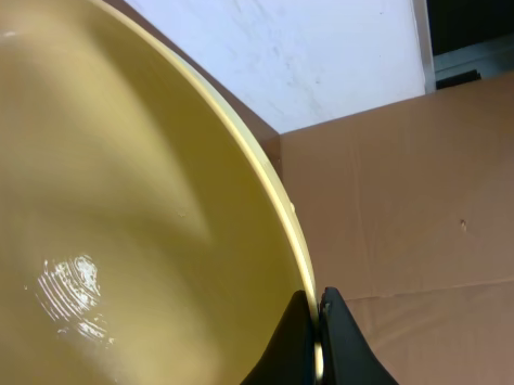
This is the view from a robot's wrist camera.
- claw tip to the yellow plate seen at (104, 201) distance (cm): 9
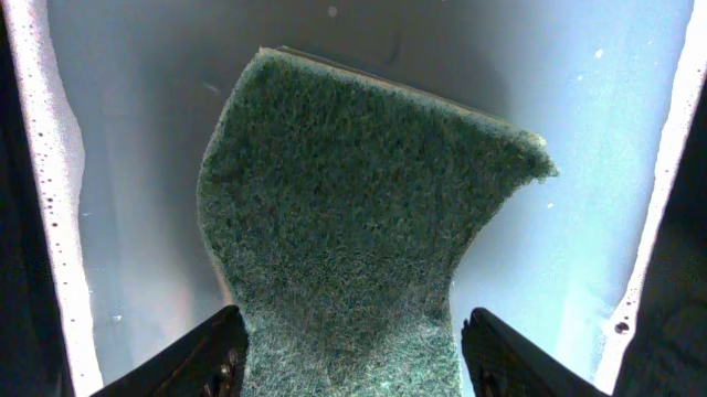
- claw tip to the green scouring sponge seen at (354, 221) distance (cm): 3
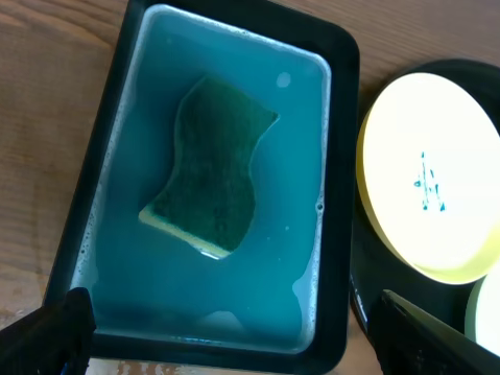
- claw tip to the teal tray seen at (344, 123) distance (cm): 23
